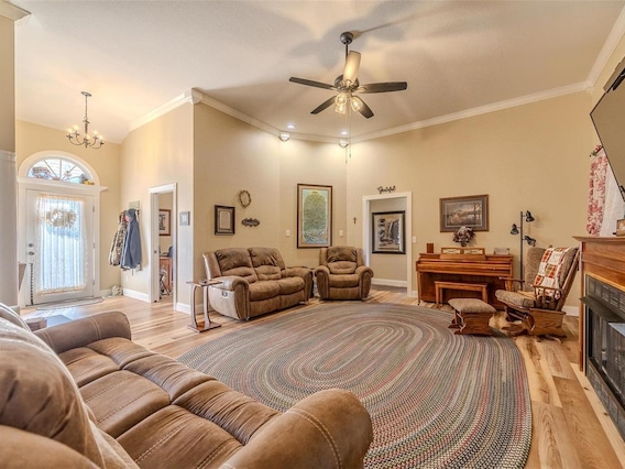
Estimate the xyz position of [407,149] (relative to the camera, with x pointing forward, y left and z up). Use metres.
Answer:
(5.65, -1.88, 1.67)

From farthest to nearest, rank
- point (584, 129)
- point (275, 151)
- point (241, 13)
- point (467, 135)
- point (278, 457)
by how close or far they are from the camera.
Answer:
point (275, 151) → point (467, 135) → point (584, 129) → point (241, 13) → point (278, 457)

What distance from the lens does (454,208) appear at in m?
5.04

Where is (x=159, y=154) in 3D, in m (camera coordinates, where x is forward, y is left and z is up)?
(5.12, 2.58, 1.35)

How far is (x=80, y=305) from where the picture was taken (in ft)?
16.7

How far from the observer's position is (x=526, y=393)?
2.03 metres

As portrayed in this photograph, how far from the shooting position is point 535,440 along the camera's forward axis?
5.22ft

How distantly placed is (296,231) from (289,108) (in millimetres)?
2372

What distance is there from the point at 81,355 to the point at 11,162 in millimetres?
2197

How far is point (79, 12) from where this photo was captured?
2944 mm

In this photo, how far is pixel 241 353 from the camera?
9.55ft

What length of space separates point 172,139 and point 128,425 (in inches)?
183

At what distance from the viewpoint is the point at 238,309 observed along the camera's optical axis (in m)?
3.97

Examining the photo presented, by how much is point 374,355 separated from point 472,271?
2.49 metres

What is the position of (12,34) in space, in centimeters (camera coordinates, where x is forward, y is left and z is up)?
(279, 268, 180)

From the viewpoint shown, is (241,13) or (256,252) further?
(256,252)

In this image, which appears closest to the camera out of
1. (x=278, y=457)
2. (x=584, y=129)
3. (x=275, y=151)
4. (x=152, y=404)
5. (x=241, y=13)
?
(x=278, y=457)

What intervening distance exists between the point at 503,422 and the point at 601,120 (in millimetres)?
2546

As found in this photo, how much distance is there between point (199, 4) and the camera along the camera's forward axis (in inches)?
110

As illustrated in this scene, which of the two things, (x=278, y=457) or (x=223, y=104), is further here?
(x=223, y=104)

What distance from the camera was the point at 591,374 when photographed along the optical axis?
2134 millimetres

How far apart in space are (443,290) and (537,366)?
242cm
